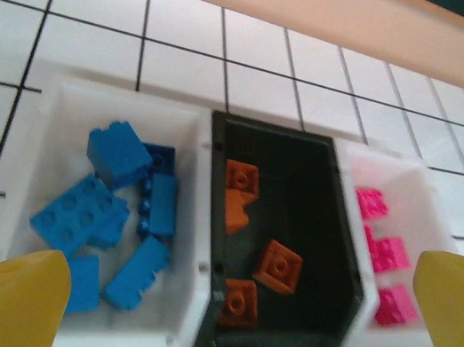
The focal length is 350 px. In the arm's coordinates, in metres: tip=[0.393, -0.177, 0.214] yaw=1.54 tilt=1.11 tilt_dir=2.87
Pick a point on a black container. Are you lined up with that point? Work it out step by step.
Black container: pixel (297, 211)
Going straight down, the gripper lands at: (126, 326)
Offset right in the image ~ 0.148 m
Offset up in the image ~ 0.110 m
Image right, in the arm's axes = (cos(yaw), sin(yaw)) = (cos(1.54), sin(1.54)) = (0.031, 1.000)
Image up, in the arm's axes = (-sin(yaw), cos(yaw)) = (-1.000, 0.031)
Move = offset right * image right + offset up * image up = 0.148 * (0.031, 1.000) + 0.110 * (-1.000, 0.031) = (-0.105, 0.151) m
Target = tip + move = (0.393, -0.177) + (-0.105, 0.151) = (0.288, -0.026) m
Length of the move = sqrt((-0.105)**2 + 0.151**2) = 0.184 m
Lined up (within 0.02 m)? 0.184 >= 0.02, so no
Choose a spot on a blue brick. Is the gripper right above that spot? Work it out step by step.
Blue brick: pixel (66, 223)
Going straight down, the gripper lands at: (126, 326)
Offset right in the image ~ -0.050 m
Offset up in the image ~ 0.055 m
Image right, in the arm's axes = (cos(yaw), sin(yaw)) = (cos(1.54), sin(1.54)) = (0.031, 1.000)
Image up, in the arm's axes = (-sin(yaw), cos(yaw)) = (-1.000, 0.031)
Move = offset right * image right + offset up * image up = -0.050 * (0.031, 1.000) + 0.055 * (-1.000, 0.031) = (-0.057, -0.048) m
Target = tip + move = (0.393, -0.177) + (-0.057, -0.048) = (0.336, -0.225) m
Length of the move = sqrt((-0.057)**2 + (-0.048)**2) = 0.075 m
Lined up (within 0.02 m)? 0.075 >= 0.02, so no
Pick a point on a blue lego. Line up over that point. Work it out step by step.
Blue lego: pixel (119, 156)
Going straight down, the gripper lands at: (126, 326)
Offset right in the image ~ -0.026 m
Offset up in the image ~ 0.108 m
Image right, in the arm's axes = (cos(yaw), sin(yaw)) = (cos(1.54), sin(1.54)) = (0.031, 1.000)
Image up, in the arm's axes = (-sin(yaw), cos(yaw)) = (-1.000, 0.031)
Move = offset right * image right + offset up * image up = -0.026 * (0.031, 1.000) + 0.108 * (-1.000, 0.031) = (-0.109, -0.023) m
Target = tip + move = (0.393, -0.177) + (-0.109, -0.023) = (0.284, -0.200) m
Length of the move = sqrt((-0.109)**2 + (-0.023)**2) = 0.111 m
Lined up to begin with (within 0.02 m)? 0.111 >= 0.02, so no
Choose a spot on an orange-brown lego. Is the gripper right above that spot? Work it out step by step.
Orange-brown lego: pixel (277, 273)
Going straight down, the gripper lands at: (126, 326)
Offset right in the image ~ 0.121 m
Offset up in the image ~ 0.048 m
Image right, in the arm's axes = (cos(yaw), sin(yaw)) = (cos(1.54), sin(1.54)) = (0.031, 1.000)
Image up, in the arm's axes = (-sin(yaw), cos(yaw)) = (-1.000, 0.031)
Move = offset right * image right + offset up * image up = 0.121 * (0.031, 1.000) + 0.048 * (-1.000, 0.031) = (-0.044, 0.122) m
Target = tip + move = (0.393, -0.177) + (-0.044, 0.122) = (0.349, -0.055) m
Length of the move = sqrt((-0.044)**2 + 0.122**2) = 0.130 m
Lined up (within 0.02 m)? 0.130 >= 0.02, so no
